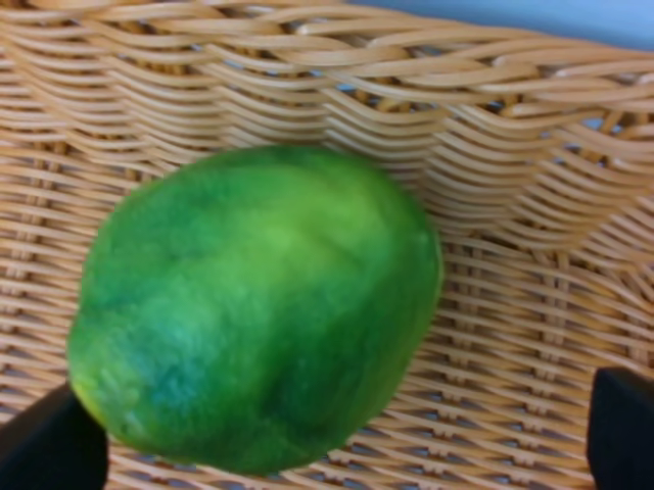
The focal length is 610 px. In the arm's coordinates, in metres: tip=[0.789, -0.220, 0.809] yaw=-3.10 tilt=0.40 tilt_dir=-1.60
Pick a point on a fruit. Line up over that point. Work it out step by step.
Fruit: at (255, 305)
Spot straight below the gripper: (350, 407)
Error right in the image ≈ -0.017 m
Error up in the image ≈ 0.021 m
Image right, in the arm's axes = (cos(yaw), sin(yaw)) = (cos(-3.10), sin(-3.10)) = (-0.999, -0.042)
Image up, in the arm's axes = (-sin(yaw), cos(yaw)) = (0.042, -0.999)
Move = error right × image right + error up × image up = -0.017 × (-0.999, -0.042) + 0.021 × (0.042, -0.999) = (0.018, -0.020) m
New position = tip + move = (0.789, -0.220) + (0.018, -0.020) = (0.807, -0.240) m
Distance to move = √(0.018² + (-0.020)²) = 0.027 m
Lined up before moving (within 0.02 m)? 0.027 ≥ 0.02, so no
